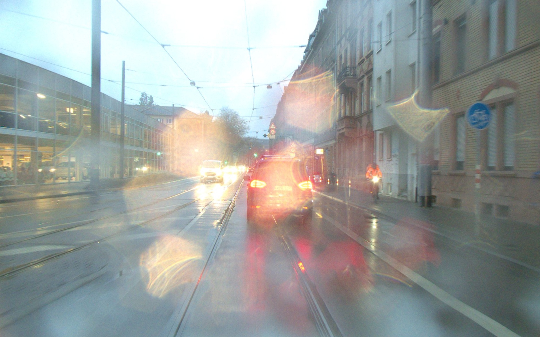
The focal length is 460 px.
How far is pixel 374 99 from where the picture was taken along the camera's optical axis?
2563cm

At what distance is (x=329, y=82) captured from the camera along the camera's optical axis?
144 ft

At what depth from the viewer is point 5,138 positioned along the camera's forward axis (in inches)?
1086

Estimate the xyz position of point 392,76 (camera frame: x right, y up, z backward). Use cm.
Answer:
(592, 424, -2236)

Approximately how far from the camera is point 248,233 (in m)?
11.6

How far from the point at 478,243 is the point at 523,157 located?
14.7 feet

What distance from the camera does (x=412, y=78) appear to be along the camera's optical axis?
2192 centimetres

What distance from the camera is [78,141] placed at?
112 ft

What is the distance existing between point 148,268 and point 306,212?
5606 millimetres

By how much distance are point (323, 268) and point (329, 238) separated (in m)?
0.74

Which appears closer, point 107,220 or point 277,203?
point 277,203

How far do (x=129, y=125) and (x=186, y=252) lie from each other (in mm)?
41709

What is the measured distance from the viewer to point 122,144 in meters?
43.9

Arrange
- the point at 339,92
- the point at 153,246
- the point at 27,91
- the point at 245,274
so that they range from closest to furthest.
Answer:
the point at 153,246, the point at 245,274, the point at 27,91, the point at 339,92

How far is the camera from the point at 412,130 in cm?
2148

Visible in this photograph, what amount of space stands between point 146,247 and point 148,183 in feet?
90.9

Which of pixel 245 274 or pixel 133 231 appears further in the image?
pixel 245 274

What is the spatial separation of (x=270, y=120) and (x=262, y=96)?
276 centimetres

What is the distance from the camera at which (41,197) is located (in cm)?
2170

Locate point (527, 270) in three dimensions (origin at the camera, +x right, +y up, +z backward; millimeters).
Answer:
(4177, -1575, -7495)

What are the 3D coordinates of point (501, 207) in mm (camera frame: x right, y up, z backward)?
(6927, -1111, -13833)

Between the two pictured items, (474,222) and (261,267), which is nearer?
(474,222)

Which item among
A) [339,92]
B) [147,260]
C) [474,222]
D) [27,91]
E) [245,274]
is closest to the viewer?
[147,260]
